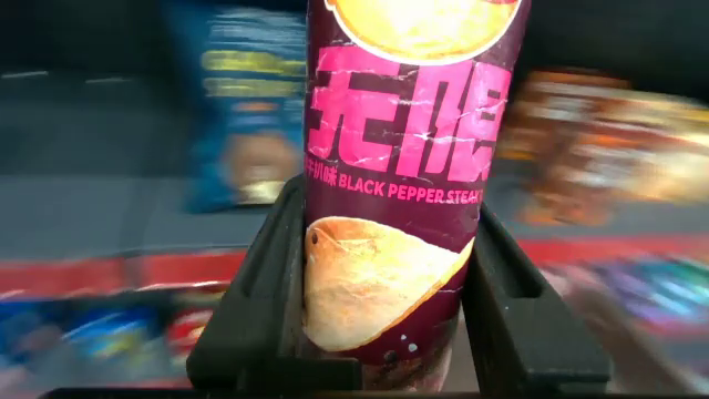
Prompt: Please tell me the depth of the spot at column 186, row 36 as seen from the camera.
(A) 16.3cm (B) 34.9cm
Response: B

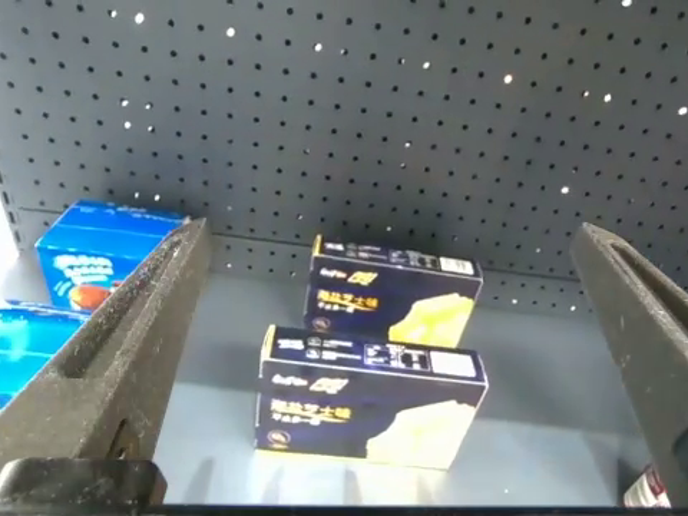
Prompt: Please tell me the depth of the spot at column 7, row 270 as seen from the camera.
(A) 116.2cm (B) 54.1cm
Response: B

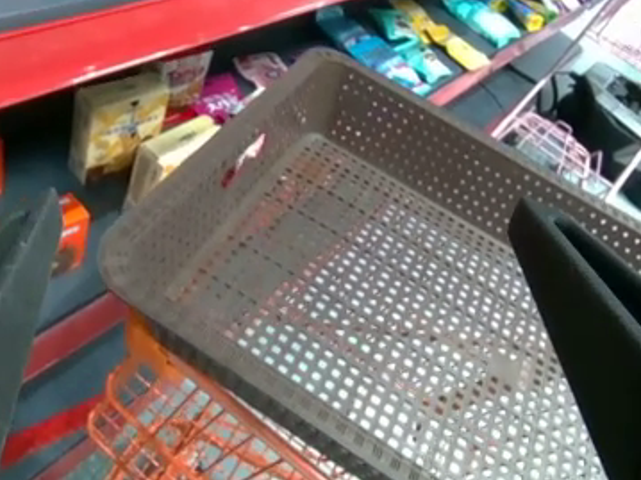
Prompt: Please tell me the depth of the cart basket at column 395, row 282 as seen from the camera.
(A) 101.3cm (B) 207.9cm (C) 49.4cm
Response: C

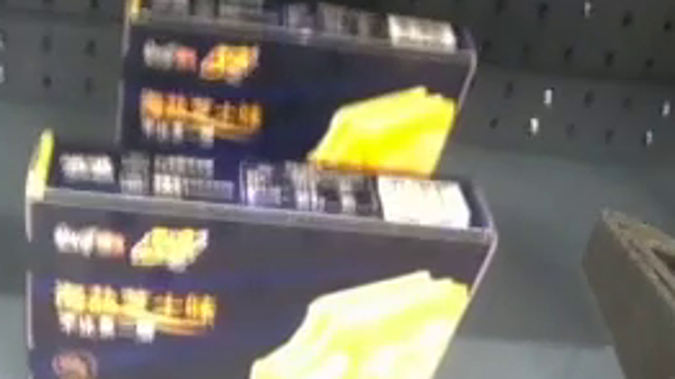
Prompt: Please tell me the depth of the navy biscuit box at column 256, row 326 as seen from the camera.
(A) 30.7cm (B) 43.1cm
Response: A

